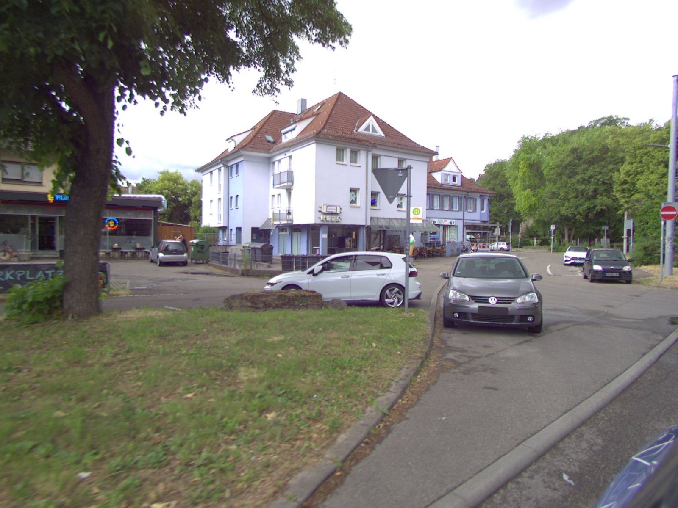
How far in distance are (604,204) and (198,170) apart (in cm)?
5308

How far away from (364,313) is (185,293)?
7.30m

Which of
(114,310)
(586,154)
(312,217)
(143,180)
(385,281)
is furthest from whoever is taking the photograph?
(586,154)

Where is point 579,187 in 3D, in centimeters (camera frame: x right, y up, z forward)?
(3330, 888, 6127)

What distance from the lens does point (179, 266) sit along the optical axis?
23.1 m

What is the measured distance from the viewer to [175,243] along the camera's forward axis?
2478 cm

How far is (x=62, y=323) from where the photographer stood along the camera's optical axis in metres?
6.91

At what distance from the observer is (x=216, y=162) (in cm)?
4011

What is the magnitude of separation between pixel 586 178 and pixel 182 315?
68.9 m

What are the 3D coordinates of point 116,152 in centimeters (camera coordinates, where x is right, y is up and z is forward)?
(-465, 204, 845)

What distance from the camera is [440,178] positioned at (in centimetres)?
4905

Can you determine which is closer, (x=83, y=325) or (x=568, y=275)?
(x=83, y=325)

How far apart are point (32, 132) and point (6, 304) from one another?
360 centimetres

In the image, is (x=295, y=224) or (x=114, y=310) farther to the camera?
(x=295, y=224)

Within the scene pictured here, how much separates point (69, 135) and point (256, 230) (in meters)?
31.5

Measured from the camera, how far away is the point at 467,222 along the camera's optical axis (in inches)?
1991

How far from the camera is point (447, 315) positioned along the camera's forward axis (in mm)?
8367

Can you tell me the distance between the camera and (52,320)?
279 inches

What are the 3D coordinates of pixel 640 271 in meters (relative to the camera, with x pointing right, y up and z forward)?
(15.64, -0.85, 23.18)

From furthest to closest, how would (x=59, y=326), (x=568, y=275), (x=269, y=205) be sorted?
(x=269, y=205) → (x=568, y=275) → (x=59, y=326)

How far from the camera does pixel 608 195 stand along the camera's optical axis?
57334 millimetres

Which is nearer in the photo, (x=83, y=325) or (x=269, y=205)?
(x=83, y=325)

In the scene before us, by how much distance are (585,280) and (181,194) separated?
141 ft
